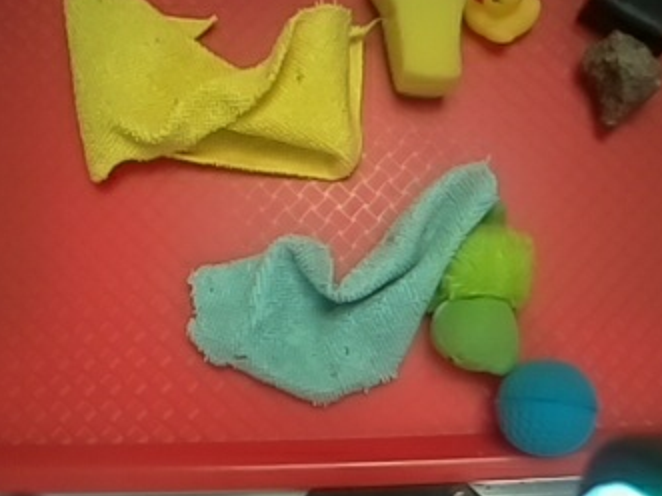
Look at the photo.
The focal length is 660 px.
Tap the blue ball on its side nearest the green sponge. Does it scoot left or right as the camera sees it?
=> right
To get rid of the fuzzy green plush with a single half-width crop, which side should I cut away, right or left?
=> right
Trimming the picture strip by strip from its bottom, does the fuzzy green plush survive longer than the blue ball?
=> yes
In the camera image, is it false that the green sponge isn't on the blue ball's left?
=> yes
